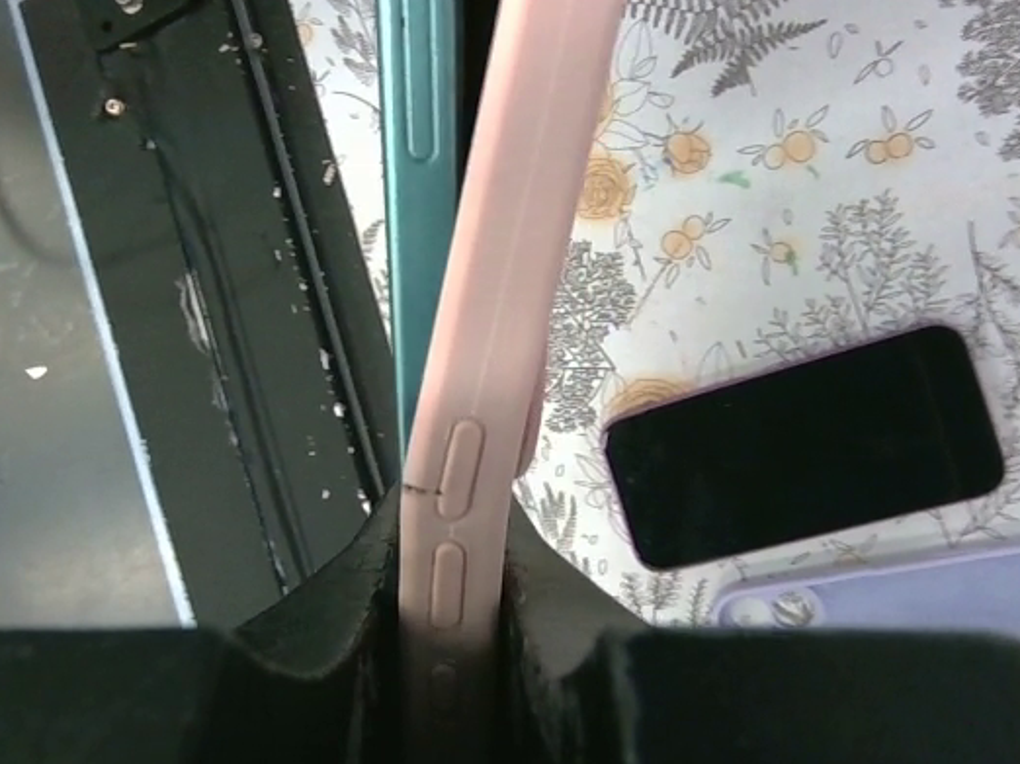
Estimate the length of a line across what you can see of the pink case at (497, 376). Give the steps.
Real size: about 1.3 cm
Edge pixels: (426, 364), (543, 384)
Size in the image = sqrt((543 - 426)^2 + (384 - 364)^2) = 119 px
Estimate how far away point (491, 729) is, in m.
0.091
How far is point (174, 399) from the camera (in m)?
0.406
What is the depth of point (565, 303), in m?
0.345
